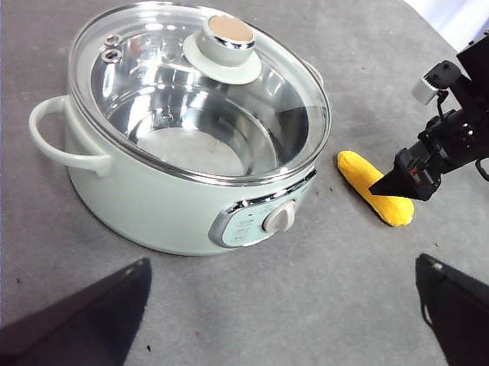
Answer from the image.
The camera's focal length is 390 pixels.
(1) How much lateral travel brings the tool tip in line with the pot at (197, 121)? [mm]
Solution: 108 millimetres to the left.
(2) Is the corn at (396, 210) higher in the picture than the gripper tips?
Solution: Yes.
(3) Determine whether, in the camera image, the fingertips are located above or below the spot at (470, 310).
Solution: Above.
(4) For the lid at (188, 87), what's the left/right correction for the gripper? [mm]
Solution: 110 millimetres to the left.
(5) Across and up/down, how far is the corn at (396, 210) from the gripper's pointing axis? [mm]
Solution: 146 millimetres to the right, 134 millimetres down.
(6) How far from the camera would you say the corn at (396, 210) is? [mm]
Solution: 515 millimetres.
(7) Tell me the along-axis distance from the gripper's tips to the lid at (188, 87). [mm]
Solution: 349 millimetres.
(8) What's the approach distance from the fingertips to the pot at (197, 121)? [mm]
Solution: 376 millimetres.
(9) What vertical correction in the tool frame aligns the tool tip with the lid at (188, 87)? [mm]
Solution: 24 millimetres up.
